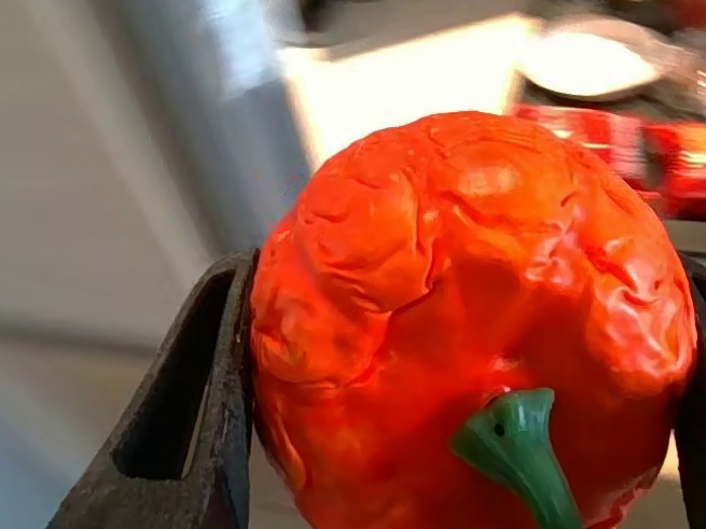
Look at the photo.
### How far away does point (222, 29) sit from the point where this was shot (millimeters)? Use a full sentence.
As far as I can tell, point (222, 29) is 325 millimetres from the camera.

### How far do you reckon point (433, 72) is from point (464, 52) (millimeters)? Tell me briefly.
The 3D distance between point (433, 72) and point (464, 52) comes to 42 millimetres.

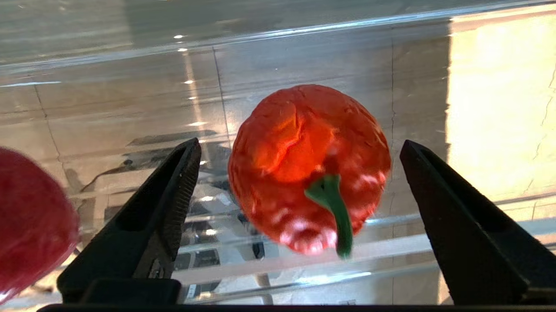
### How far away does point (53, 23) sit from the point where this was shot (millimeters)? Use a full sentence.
As far as I can tell, point (53, 23) is 207 millimetres from the camera.

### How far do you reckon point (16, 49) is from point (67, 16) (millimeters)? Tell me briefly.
The 3D distance between point (16, 49) and point (67, 16) comes to 49 millimetres.

